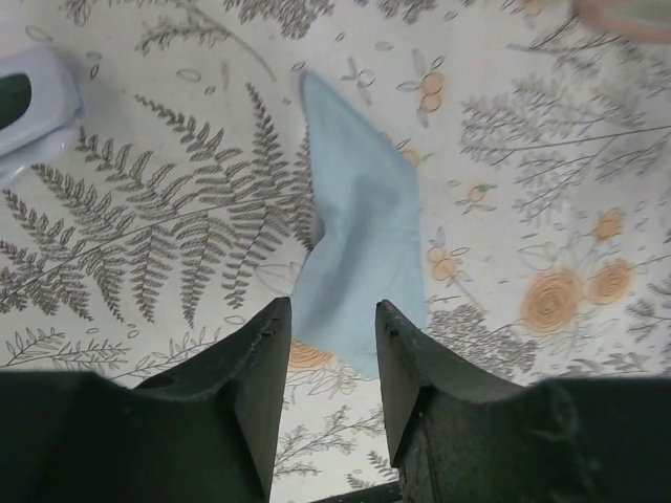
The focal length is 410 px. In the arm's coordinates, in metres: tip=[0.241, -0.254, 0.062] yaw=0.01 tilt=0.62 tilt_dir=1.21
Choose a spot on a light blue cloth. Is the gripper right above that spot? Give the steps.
Light blue cloth: pixel (362, 253)
Spot straight below the gripper: (306, 265)
Gap right in the picture ≈ 0.028 m
Gap up in the picture ≈ 0.005 m
Picture right, in the arm's axes = (cos(yaw), sin(yaw)) = (cos(0.01), sin(0.01)) = (1.000, 0.010)
Picture up, in the arm's axes = (-sin(yaw), cos(yaw)) = (-0.010, 1.000)
Move = gap right × picture right + gap up × picture up = 0.028 × (1.000, 0.010) + 0.005 × (-0.010, 1.000) = (0.028, 0.005) m
Target = tip + move = (0.241, -0.254) + (0.028, 0.005) = (0.269, -0.249) m
Length of the move = √(0.028² + 0.005²) = 0.028 m
Lined up (within 0.02 m)? 0.028 ≥ 0.02, so no
